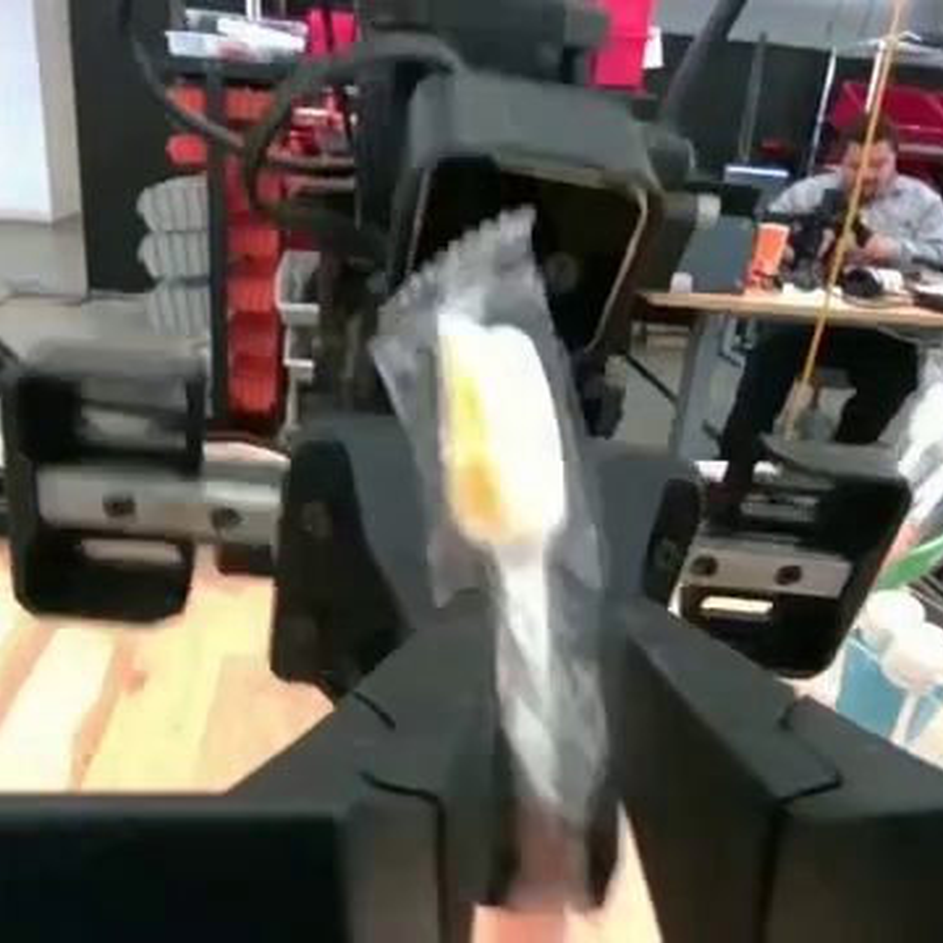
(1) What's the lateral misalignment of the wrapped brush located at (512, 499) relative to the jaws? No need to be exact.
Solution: left 4 millimetres
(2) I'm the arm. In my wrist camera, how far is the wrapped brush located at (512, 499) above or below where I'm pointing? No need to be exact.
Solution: up 15 millimetres
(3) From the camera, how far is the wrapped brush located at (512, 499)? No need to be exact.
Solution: roughly 108 millimetres
